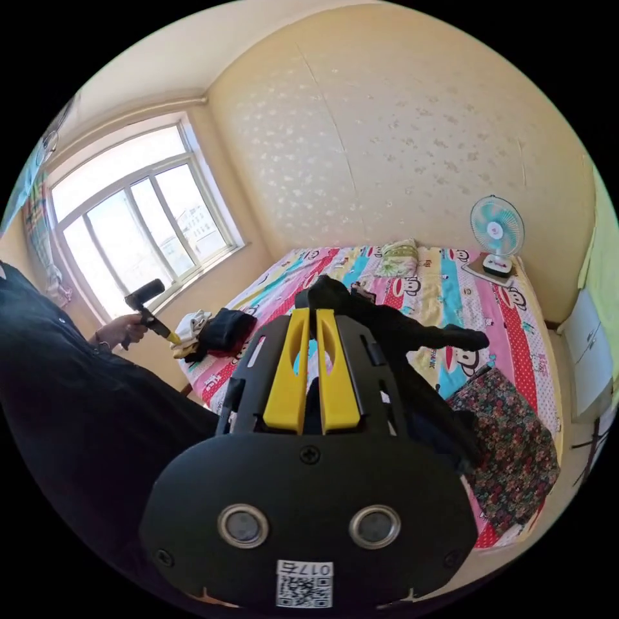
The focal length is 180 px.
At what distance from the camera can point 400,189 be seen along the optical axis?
873 mm

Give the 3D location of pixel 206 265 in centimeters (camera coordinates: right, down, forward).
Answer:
(-103.9, -50.5, 158.9)

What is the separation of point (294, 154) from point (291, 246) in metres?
0.88

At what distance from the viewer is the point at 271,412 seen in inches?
2.42

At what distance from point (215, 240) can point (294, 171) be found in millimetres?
1075

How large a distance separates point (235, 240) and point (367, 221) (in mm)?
1373

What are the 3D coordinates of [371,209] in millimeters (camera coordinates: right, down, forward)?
(415, -728, 1072)

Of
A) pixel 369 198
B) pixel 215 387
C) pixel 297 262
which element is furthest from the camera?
pixel 297 262

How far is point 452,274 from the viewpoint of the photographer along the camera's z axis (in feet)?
2.53

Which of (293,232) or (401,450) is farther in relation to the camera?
(293,232)

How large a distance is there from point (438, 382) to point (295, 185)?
157.4 cm

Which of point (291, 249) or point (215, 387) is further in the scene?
point (291, 249)

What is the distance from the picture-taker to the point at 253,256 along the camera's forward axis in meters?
1.85

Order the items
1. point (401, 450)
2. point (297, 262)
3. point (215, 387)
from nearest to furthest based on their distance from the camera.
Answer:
1. point (401, 450)
2. point (215, 387)
3. point (297, 262)

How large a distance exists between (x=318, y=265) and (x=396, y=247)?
56.4 centimetres

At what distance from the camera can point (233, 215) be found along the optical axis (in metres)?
1.56

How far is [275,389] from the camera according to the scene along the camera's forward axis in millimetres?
69

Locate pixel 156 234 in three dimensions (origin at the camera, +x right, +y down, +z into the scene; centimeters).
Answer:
(-140.1, -74.5, 117.7)

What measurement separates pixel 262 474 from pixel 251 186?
2.03 metres

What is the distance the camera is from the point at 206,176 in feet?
4.29

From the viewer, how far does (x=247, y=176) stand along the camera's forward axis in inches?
54.76

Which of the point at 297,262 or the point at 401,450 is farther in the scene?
the point at 297,262

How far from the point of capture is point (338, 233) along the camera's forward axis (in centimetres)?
135.7
